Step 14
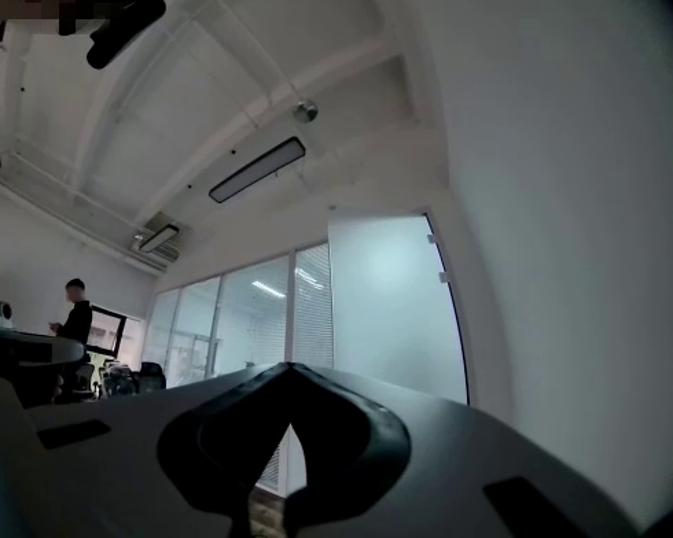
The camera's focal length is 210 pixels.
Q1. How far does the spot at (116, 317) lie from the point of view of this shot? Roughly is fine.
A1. 2.7 m

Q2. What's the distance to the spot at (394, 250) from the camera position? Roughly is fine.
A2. 1.5 m

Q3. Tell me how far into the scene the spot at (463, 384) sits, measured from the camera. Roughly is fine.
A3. 1.2 m

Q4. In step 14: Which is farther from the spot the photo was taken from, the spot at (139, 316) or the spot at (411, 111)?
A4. The spot at (139, 316)

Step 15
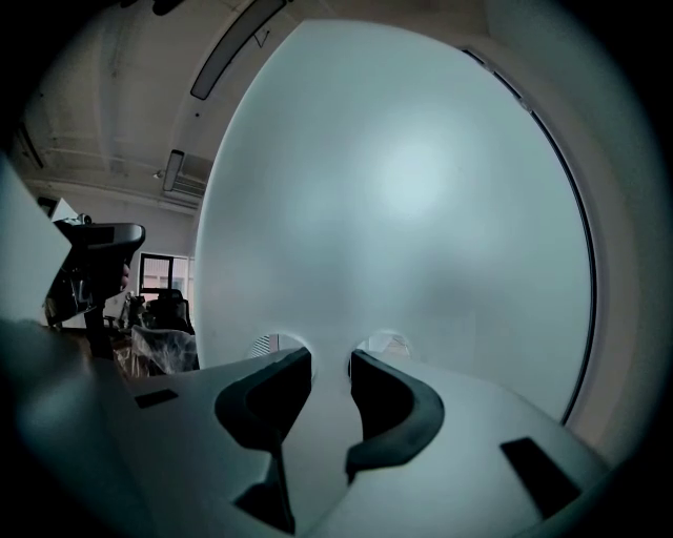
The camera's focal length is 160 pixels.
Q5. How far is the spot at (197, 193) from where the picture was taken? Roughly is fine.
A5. 2.7 m

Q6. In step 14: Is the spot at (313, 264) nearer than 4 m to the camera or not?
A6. Yes

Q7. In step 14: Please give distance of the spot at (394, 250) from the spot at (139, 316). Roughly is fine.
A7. 4.9 m

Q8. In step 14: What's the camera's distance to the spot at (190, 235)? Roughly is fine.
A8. 3.5 m

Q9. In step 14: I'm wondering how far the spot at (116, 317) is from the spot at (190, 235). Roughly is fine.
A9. 2.4 m

